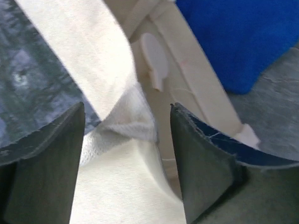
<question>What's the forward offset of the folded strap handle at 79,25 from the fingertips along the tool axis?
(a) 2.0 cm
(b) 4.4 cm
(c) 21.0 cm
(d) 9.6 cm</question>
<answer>b</answer>
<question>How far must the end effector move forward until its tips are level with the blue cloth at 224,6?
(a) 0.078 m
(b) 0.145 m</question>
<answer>b</answer>
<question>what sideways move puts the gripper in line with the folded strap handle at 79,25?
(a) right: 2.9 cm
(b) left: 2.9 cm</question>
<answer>b</answer>
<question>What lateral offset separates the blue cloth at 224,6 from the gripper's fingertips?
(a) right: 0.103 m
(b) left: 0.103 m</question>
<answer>a</answer>
